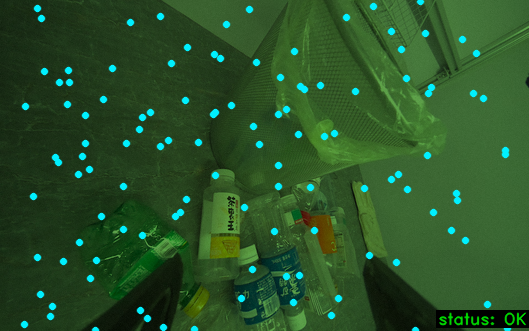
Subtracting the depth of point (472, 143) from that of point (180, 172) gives -11.8 in.
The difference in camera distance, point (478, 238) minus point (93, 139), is 12.1 in.
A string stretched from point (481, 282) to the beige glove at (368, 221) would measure 12.7 in.
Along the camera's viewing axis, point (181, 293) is 8.6 in out.
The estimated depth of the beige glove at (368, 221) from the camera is 25.3 in.
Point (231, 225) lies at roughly 10.7 in from the camera.
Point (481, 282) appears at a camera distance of 21.2 in.
